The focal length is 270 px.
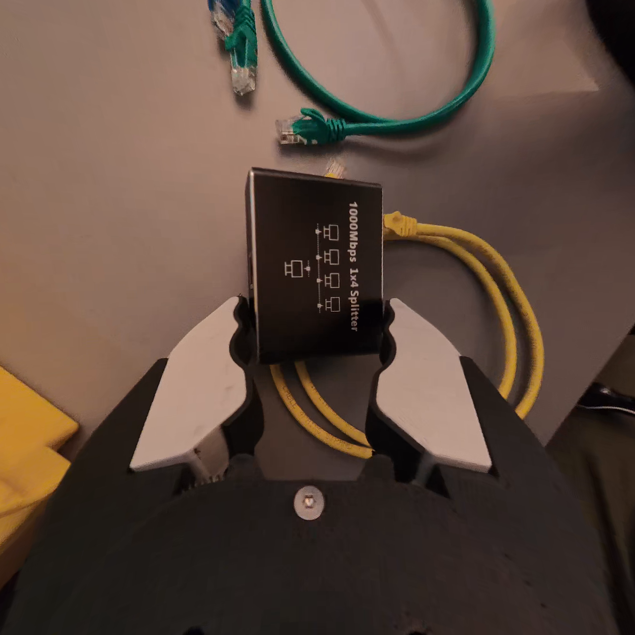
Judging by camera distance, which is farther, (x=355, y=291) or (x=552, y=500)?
(x=355, y=291)

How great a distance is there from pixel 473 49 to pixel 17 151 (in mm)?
274

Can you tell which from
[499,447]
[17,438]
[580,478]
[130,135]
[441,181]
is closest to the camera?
[499,447]

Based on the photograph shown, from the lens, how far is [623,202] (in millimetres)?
197

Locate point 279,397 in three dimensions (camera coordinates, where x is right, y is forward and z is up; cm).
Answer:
(-2.2, 15.2, -4.6)

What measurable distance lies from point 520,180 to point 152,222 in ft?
0.77

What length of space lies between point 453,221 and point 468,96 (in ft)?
0.23

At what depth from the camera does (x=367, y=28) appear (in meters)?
0.17

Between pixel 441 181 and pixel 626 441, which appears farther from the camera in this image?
pixel 626 441

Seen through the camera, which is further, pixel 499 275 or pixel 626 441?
pixel 626 441

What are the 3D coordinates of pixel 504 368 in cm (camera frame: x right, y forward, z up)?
(12.5, 17.7, -3.4)

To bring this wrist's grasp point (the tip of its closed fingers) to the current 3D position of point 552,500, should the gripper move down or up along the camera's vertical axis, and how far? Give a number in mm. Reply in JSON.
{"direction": "down", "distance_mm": 46}

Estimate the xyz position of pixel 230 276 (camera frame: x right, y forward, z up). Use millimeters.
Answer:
(-48, 148, 23)

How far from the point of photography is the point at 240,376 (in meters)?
0.08

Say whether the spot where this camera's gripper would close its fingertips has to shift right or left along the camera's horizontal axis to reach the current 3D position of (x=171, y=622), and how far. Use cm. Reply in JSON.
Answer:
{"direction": "left", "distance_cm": 2.0}

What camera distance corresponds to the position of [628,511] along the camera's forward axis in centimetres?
19.3

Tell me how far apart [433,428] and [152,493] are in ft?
0.21

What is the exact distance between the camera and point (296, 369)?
0.15 meters

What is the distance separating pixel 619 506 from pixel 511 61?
32.6cm

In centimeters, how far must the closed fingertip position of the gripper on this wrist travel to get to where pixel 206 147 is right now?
10.4

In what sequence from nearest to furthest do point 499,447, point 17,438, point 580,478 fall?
point 499,447, point 17,438, point 580,478

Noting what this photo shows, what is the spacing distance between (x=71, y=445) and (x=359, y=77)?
0.26 metres

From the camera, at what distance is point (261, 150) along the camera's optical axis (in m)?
0.15

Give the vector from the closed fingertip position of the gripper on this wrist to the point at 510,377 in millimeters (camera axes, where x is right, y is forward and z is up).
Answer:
(124, 26, -47)

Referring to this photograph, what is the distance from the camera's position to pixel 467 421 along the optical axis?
0.07 m

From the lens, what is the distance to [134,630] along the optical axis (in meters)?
0.04

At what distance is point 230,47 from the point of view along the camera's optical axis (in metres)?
0.14
